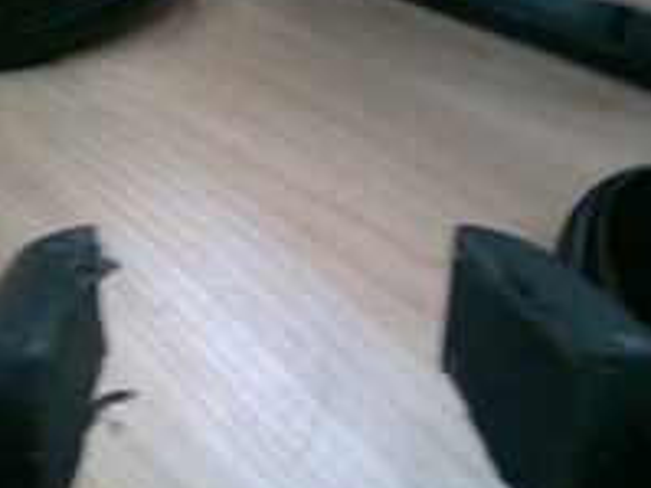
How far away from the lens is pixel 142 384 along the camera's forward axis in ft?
0.661

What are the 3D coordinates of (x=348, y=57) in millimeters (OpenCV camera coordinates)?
(8, -75, 289)

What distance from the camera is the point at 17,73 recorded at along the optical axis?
0.952ft

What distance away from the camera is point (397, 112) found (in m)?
0.269

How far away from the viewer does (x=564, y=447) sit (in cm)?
7.5

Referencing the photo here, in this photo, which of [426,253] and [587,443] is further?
[426,253]

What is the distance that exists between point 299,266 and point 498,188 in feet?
0.237

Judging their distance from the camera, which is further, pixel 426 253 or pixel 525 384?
pixel 426 253

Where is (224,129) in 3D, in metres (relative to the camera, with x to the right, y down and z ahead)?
(-0.039, -0.043, 0.265)

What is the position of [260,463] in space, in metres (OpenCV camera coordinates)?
(-0.018, 0.058, 0.188)

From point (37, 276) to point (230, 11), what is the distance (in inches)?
10.10

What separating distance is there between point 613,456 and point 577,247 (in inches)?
4.74

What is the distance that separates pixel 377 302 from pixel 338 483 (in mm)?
56

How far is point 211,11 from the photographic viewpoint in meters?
0.312

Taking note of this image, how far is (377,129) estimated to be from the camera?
26.4cm

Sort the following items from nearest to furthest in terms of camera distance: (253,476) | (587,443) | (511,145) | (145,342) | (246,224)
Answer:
(587,443), (253,476), (145,342), (246,224), (511,145)

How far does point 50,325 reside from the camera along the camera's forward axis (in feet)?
0.224

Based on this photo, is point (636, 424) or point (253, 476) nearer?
point (636, 424)

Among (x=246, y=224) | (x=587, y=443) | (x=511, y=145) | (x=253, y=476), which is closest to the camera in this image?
(x=587, y=443)

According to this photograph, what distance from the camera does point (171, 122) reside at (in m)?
0.269

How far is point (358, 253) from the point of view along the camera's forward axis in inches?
9.06

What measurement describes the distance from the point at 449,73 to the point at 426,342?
0.119 m

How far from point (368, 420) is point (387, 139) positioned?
10.8cm
